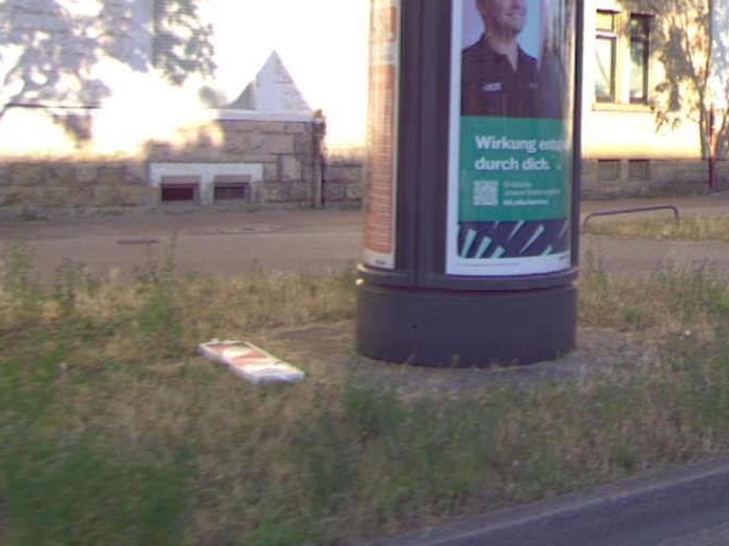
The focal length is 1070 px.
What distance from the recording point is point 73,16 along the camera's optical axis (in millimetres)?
16183

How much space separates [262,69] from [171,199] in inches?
154

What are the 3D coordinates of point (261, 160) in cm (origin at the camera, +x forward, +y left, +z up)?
(1762, 157, 173)

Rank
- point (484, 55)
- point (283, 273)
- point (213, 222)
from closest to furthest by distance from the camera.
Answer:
point (484, 55) → point (283, 273) → point (213, 222)

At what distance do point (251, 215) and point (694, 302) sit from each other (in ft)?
31.6

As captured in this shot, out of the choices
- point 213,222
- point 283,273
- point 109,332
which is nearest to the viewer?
point 109,332

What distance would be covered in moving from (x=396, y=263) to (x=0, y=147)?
34.1ft

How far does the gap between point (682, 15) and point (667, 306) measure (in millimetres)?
14675

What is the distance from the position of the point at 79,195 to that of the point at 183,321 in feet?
29.7

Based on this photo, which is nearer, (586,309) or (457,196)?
(457,196)

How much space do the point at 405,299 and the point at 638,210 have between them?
11.8 metres

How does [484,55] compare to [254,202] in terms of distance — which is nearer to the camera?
[484,55]

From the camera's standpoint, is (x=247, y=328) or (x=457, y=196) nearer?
(x=457, y=196)

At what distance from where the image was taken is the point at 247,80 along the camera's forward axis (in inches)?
695

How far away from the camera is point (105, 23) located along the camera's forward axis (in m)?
16.4

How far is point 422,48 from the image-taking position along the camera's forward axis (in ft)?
21.9

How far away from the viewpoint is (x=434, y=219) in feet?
22.2

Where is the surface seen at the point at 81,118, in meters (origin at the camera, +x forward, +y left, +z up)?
(16.31, 3.95, 2.17)

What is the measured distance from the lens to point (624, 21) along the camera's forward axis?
20620 millimetres

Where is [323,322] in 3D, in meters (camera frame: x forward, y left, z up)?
(8.37, 0.28, -0.35)

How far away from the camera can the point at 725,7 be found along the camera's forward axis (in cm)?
2209

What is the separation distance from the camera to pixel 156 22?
55.5 feet

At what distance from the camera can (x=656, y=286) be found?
9.33 m
